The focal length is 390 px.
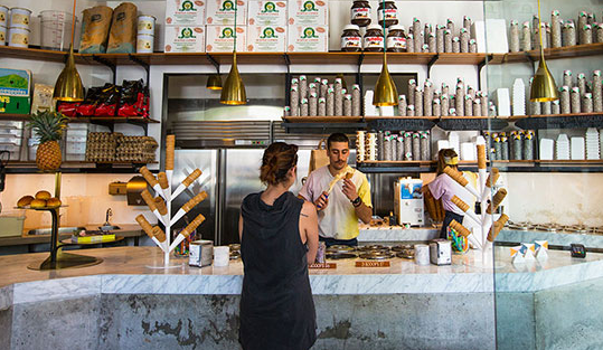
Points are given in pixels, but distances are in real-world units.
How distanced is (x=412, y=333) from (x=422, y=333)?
0.05 metres

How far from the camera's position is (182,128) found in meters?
4.98

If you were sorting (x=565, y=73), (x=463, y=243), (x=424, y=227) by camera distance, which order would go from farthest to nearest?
(x=424, y=227) → (x=463, y=243) → (x=565, y=73)

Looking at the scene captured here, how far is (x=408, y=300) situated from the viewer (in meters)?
2.11

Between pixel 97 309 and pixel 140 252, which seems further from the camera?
pixel 140 252

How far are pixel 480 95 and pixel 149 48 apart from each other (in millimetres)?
3848

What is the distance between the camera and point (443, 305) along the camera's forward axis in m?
2.11

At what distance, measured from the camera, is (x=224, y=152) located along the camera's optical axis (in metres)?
4.89

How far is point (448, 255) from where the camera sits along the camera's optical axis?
226cm

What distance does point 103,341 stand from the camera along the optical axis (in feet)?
6.60

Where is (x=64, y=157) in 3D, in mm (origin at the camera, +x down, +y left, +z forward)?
(-205, 2720, 4298)

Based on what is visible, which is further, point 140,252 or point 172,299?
point 140,252

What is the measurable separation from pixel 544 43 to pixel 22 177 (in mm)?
5204

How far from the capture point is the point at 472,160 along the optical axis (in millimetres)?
4554

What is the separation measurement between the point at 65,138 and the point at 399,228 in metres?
3.88

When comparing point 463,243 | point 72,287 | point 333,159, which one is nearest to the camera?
point 72,287

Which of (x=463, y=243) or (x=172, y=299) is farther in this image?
(x=463, y=243)

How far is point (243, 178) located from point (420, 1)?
318 cm

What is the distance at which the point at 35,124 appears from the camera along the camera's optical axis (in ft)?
7.52

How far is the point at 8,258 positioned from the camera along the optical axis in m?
2.42

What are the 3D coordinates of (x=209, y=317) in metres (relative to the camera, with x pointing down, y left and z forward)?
(0.77, 0.50, 2.07)

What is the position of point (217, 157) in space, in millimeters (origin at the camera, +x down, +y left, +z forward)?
(-228, 1076, 4887)

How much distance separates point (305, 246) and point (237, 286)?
52 centimetres
